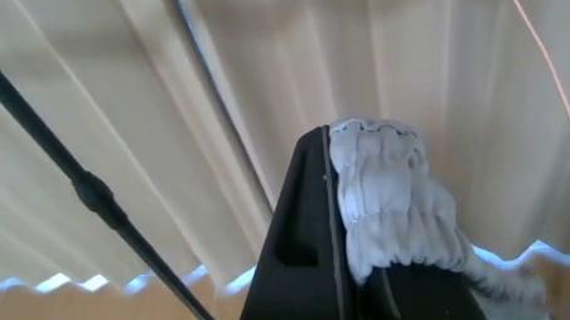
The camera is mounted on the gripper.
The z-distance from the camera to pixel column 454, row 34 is 58 cm.
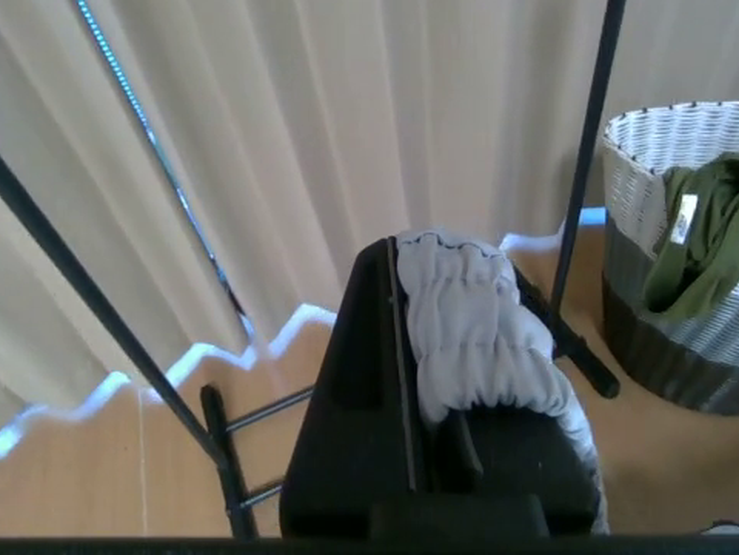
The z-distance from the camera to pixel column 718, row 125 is 83 cm.
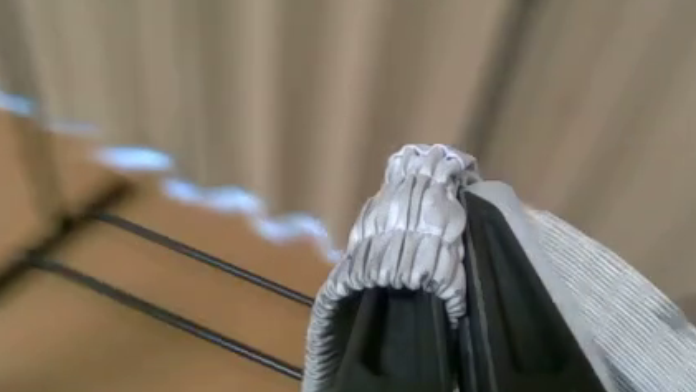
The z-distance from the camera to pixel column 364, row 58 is 91 cm.
